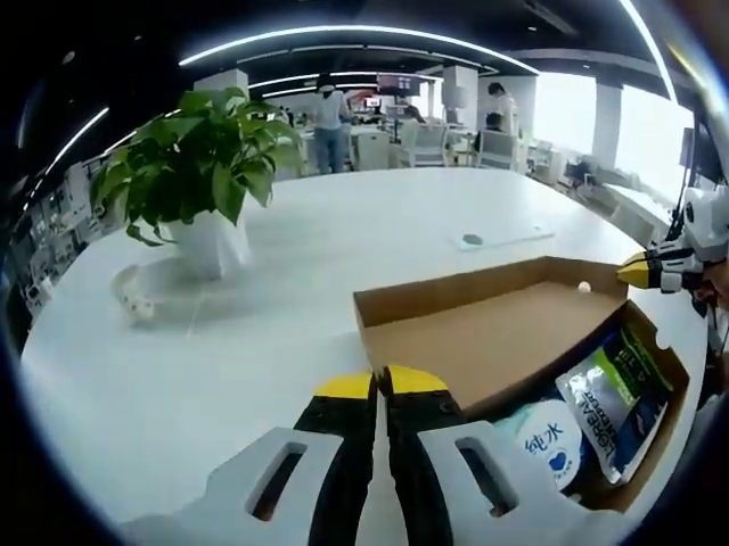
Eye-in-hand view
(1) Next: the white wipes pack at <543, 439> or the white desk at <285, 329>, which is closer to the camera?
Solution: The white wipes pack.
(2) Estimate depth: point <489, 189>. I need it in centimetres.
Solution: Maybe 72 cm.
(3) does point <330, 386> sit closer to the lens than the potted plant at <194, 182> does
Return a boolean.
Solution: true
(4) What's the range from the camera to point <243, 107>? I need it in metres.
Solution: 0.28 m, roughly.
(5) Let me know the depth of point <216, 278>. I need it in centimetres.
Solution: About 36 cm.
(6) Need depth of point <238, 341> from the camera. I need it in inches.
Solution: The camera is 10 in from point <238, 341>.
